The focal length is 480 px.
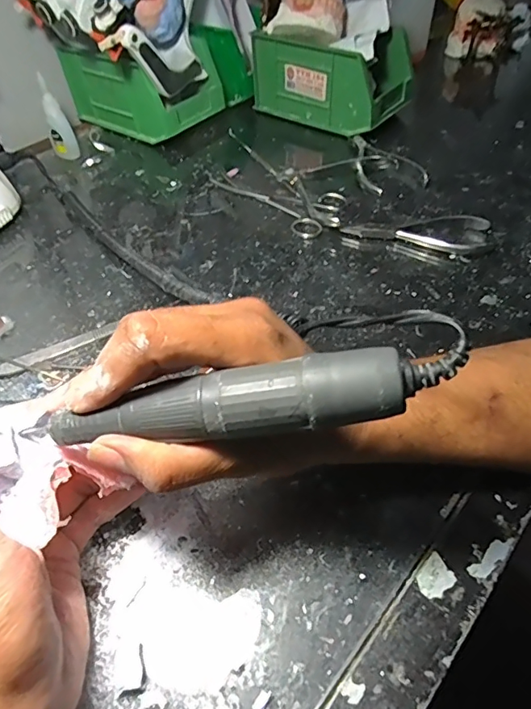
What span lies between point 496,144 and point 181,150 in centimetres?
35.8

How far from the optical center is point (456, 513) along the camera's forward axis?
26.2cm

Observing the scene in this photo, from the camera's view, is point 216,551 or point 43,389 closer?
point 216,551

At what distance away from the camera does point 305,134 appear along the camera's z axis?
598mm

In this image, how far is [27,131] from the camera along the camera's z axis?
2.036 ft

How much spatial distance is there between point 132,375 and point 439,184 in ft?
1.34

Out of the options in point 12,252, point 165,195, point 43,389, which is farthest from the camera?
point 165,195

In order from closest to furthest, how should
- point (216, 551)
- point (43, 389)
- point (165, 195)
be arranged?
point (216, 551)
point (43, 389)
point (165, 195)

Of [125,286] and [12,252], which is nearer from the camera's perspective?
[125,286]

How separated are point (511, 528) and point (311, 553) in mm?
107

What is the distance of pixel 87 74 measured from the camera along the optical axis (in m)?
0.56

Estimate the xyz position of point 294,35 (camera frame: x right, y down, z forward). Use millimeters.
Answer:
(33, -354, 534)

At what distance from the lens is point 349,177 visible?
0.49 metres

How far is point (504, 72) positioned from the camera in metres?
0.72

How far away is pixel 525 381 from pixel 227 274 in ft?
0.80

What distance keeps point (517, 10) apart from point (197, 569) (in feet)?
3.20

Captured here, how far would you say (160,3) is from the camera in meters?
0.49

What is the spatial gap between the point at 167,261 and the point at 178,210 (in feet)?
0.27

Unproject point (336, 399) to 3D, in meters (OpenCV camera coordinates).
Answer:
(0.025, 0.016, 0.169)

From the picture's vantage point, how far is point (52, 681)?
0.589ft

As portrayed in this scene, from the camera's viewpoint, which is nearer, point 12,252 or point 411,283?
point 411,283

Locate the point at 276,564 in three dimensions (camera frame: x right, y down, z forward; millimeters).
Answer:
(6, 107, 246)

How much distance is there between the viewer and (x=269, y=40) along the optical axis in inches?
21.63
